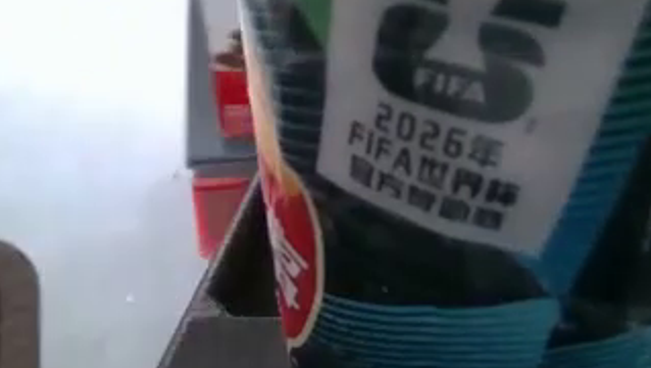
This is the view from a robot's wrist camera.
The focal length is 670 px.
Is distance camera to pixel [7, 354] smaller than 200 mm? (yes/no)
No.
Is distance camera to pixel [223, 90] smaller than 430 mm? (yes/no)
Yes.
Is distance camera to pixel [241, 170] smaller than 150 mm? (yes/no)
No.
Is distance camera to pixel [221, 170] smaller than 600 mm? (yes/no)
Yes.
